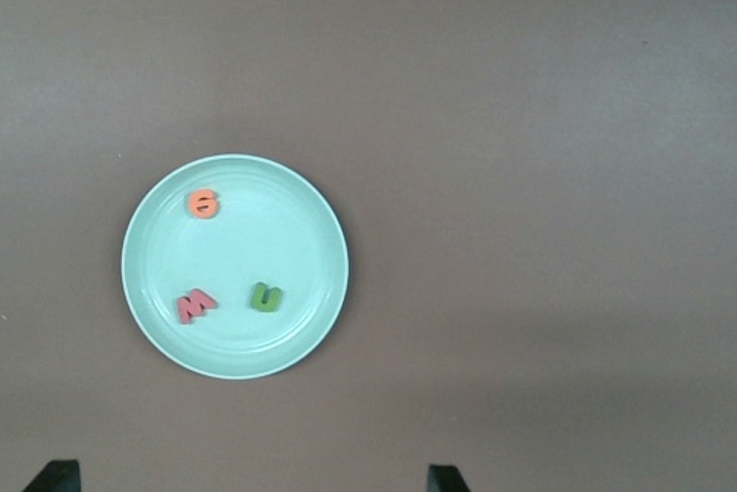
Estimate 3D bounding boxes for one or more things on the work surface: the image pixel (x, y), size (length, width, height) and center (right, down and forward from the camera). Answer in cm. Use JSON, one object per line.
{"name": "turquoise plate", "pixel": [235, 267], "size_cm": [19.5, 19.3, 2.2], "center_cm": [-11.8, 2.0, 51.8]}

